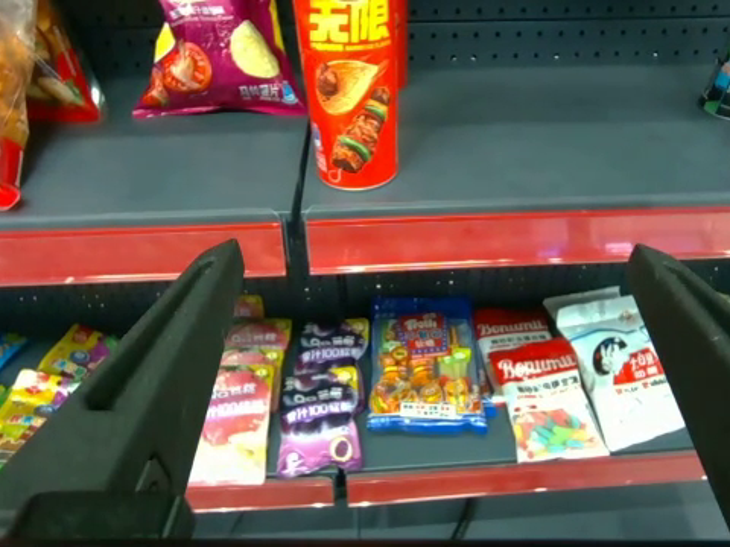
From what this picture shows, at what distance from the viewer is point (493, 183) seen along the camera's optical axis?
0.383 meters

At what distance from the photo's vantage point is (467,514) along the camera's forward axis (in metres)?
0.955

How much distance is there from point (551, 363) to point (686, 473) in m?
0.237

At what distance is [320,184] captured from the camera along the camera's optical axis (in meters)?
0.394

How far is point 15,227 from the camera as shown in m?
0.372

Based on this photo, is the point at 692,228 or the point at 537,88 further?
the point at 537,88

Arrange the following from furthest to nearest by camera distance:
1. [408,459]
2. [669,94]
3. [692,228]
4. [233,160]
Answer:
1. [408,459]
2. [669,94]
3. [233,160]
4. [692,228]

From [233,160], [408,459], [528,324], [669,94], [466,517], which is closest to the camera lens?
[233,160]

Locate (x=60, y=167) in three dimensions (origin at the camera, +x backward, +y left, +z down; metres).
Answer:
(-0.432, 0.252, -0.088)

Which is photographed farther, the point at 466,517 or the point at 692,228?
the point at 466,517

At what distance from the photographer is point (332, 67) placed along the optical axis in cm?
33.1

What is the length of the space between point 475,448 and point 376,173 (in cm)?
42.4

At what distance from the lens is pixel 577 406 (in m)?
0.655

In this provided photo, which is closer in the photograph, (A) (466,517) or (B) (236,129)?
(B) (236,129)

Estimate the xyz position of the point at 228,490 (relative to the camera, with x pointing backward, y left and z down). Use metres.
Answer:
(-0.628, 0.167, 0.270)

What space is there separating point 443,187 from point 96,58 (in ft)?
1.399

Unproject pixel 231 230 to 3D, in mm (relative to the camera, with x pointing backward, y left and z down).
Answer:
(-360, 92, -30)

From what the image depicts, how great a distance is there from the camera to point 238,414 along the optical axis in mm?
659

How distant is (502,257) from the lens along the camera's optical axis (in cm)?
36.7

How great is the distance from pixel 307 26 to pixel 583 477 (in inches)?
24.84

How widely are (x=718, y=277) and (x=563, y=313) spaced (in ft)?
1.111

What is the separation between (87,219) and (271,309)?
18.46 inches

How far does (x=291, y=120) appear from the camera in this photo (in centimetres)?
48.3
